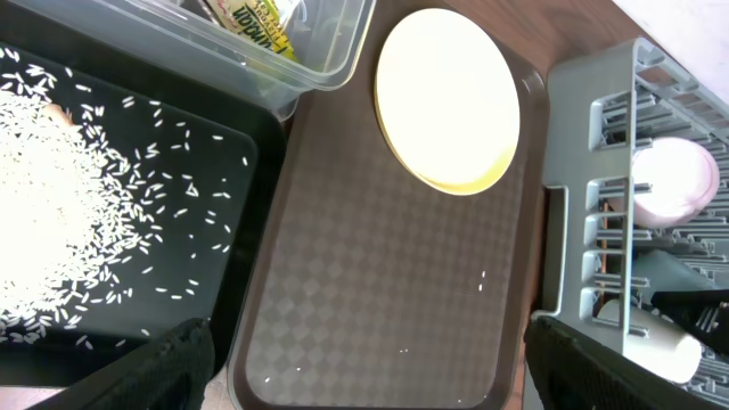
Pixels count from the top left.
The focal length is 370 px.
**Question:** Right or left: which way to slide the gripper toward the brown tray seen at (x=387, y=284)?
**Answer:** Right, as far as I can tell.

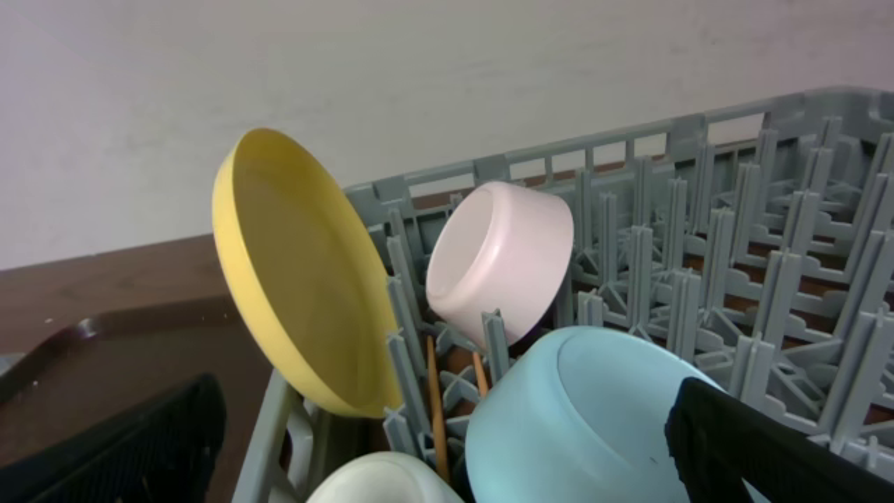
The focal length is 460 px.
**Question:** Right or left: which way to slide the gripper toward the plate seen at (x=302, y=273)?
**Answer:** Left, as far as I can tell.

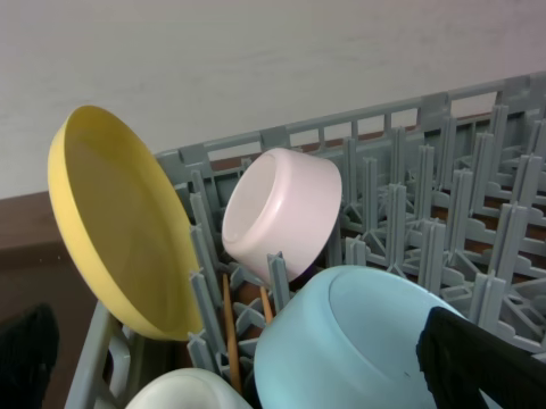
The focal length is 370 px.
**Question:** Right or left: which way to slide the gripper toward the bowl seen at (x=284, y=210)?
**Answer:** Right, as far as I can tell.

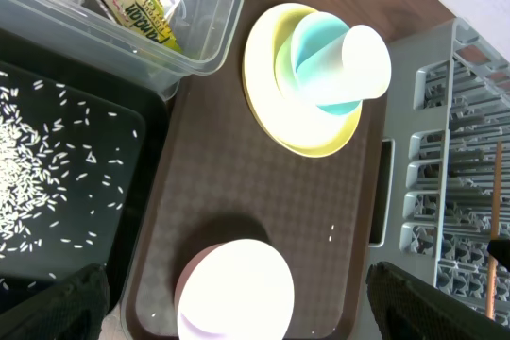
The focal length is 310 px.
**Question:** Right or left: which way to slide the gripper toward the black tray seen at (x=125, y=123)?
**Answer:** Left, as far as I can tell.

